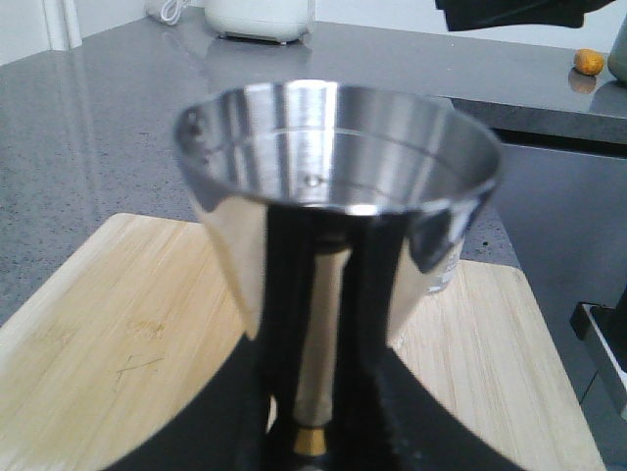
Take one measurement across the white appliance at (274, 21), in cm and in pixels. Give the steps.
Real size ≈ 20.4 cm
Edges: (208, 21), (311, 21)
Size in pixels = 311 - 208 = 103 px
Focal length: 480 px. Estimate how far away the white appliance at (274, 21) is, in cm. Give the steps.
Distance = focal length * real size / size in pixels = 480 * 20.4 / 103 = 95.1 cm
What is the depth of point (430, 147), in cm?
10.0
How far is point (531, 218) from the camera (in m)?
0.83
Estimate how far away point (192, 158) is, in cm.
7.8
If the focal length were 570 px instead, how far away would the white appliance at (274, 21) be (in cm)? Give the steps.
Distance = focal length * real size / size in pixels = 570 * 20.4 / 103 = 112.9 cm
